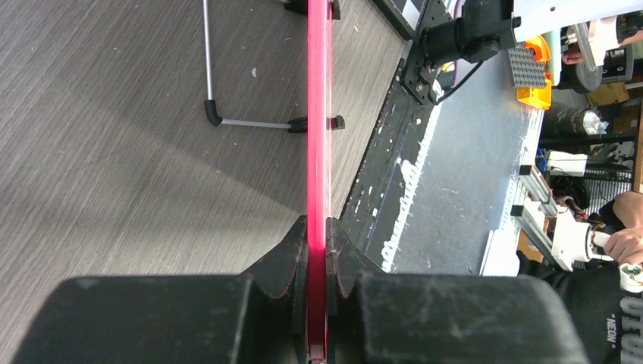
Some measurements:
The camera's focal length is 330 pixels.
sensor-to-pixel (x=134, y=299) distance (m): 0.03
estimated depth of pixel (x=525, y=214) (m): 0.80
pixel (x=105, y=129) depth value (m): 0.27
pixel (x=440, y=345) z distance from camera (m): 0.03
pixel (x=497, y=263) depth (from camera) (m): 0.74
estimated depth of pixel (x=63, y=68) (m): 0.25
measured depth of pixel (x=214, y=76) (m): 0.33
dist pixel (x=63, y=68) to pixel (x=525, y=214) (m): 0.91
